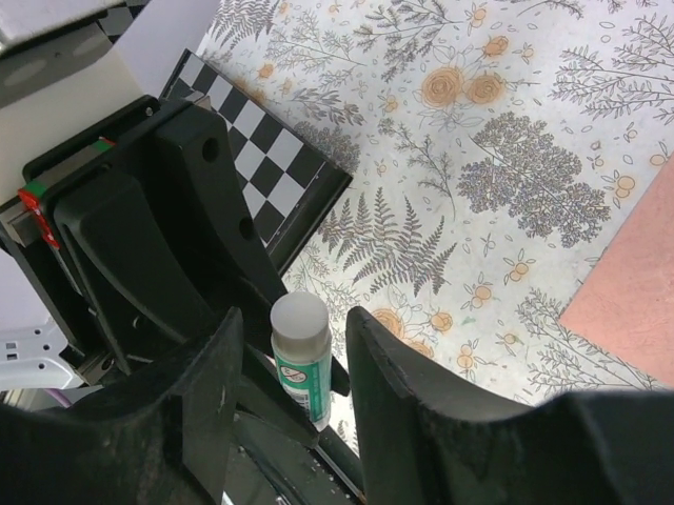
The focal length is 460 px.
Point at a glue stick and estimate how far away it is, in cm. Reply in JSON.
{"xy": [299, 315], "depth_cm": 13.8}
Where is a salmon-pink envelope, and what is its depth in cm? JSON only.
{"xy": [653, 309], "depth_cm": 31.8}
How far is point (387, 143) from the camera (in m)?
0.459
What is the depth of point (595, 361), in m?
0.336
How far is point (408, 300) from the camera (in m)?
0.427
